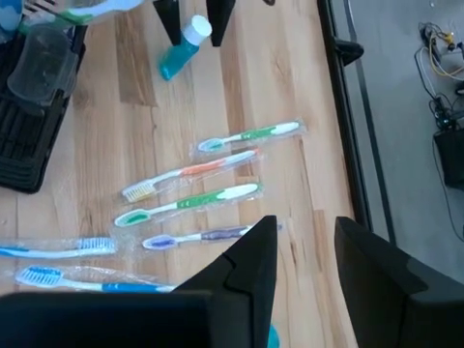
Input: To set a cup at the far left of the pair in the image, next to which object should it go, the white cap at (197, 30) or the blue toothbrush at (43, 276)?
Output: the blue toothbrush
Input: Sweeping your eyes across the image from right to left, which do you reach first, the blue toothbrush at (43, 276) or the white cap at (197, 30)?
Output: the white cap
